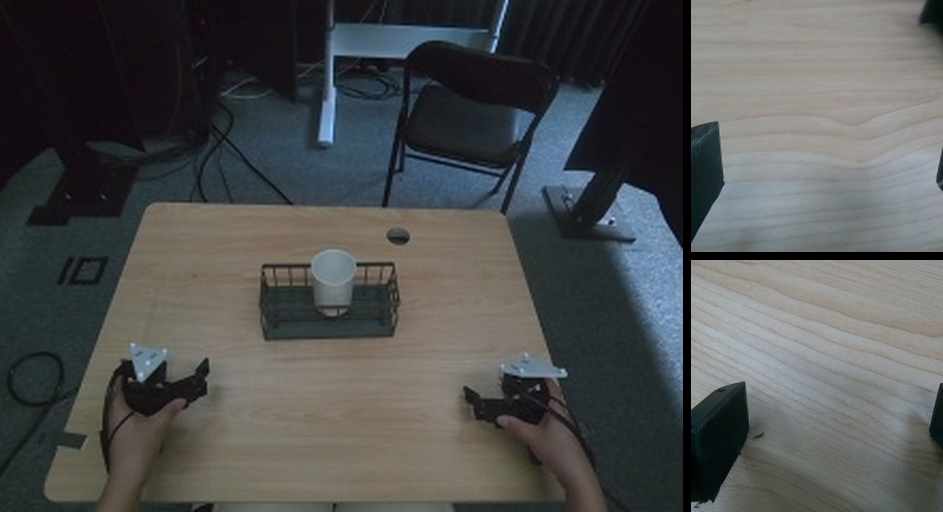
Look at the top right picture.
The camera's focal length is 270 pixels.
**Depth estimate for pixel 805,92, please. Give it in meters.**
Estimated at 0.174 meters.

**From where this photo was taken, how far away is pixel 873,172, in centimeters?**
Around 14.1 centimeters.

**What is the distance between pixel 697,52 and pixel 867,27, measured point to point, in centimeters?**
I get 13.8 centimeters.

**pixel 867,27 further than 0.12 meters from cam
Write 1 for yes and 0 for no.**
1

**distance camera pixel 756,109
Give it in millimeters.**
It's roughly 161 millimeters from the lens.

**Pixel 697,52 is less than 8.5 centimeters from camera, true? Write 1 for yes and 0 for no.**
0

